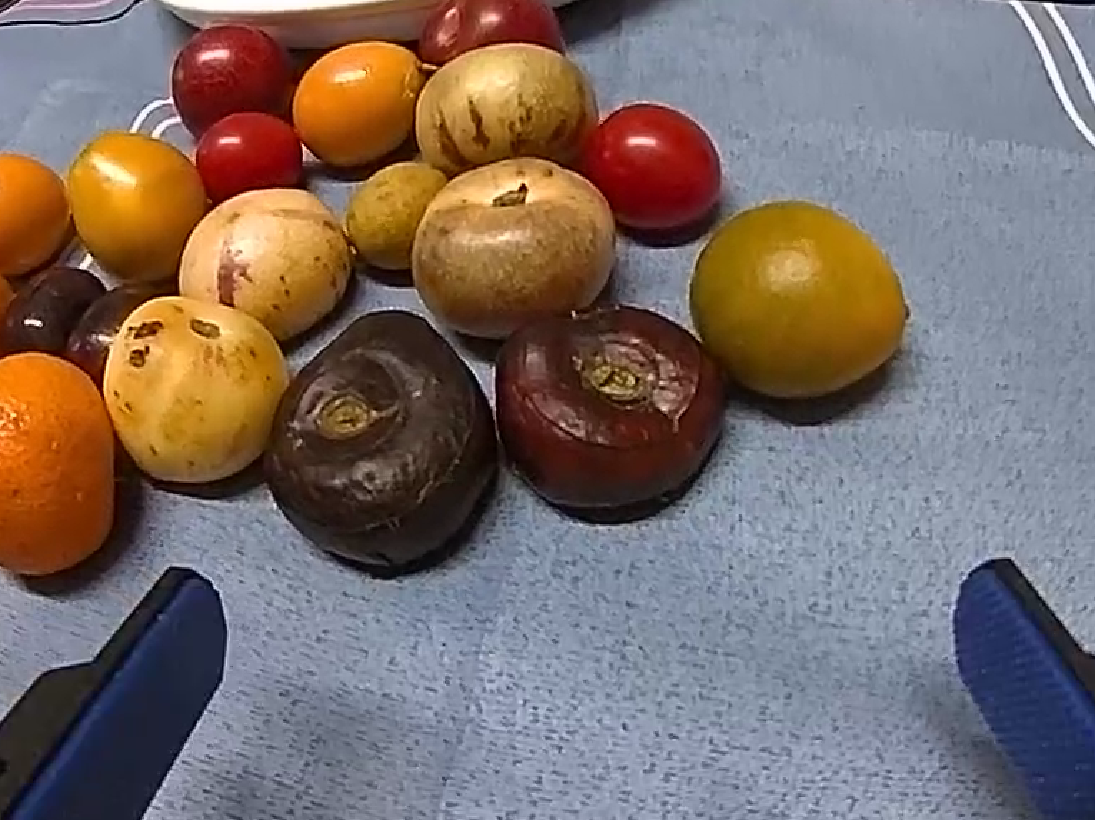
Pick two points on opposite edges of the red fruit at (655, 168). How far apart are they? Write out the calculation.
Real span ≈ 3.2 cm
Edges: (614, 113), (695, 223)
Apparent span = sqrt((695 - 614)^2 + (223 - 113)^2) = 137 px
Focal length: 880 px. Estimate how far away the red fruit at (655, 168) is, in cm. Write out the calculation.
Distance = focal length * real span / apparent span = 880 * 3.2 / 137 = 20.6 cm
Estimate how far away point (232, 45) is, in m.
0.242
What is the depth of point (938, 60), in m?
0.253
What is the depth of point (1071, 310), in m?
0.179
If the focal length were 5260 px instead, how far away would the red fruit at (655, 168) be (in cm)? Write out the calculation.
Distance = focal length * real span / apparent span = 5260 * 3.2 / 137 = 122.9 cm
